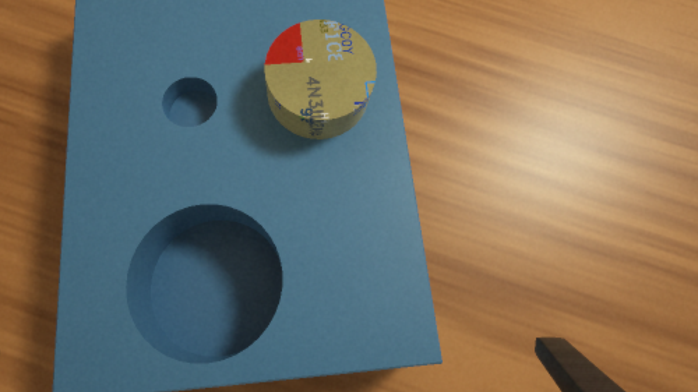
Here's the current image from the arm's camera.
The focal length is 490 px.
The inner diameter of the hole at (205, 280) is 4 cm.
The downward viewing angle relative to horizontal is 75 degrees.
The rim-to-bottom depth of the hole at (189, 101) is 1 cm.
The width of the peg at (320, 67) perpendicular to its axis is 3 cm.
